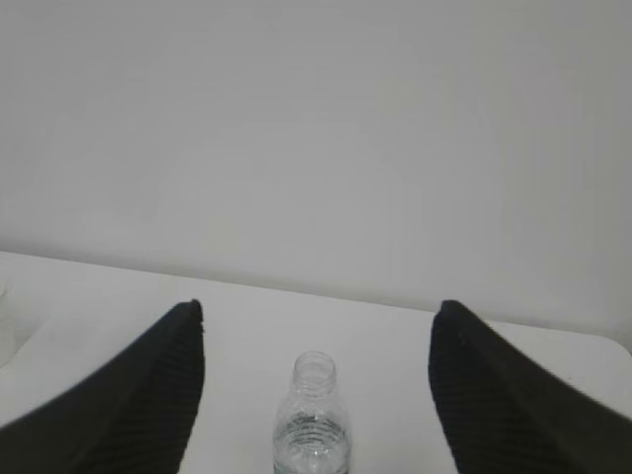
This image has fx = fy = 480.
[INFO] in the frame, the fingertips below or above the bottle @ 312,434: above
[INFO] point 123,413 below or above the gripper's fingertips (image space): below
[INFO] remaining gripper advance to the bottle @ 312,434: 6.2 in
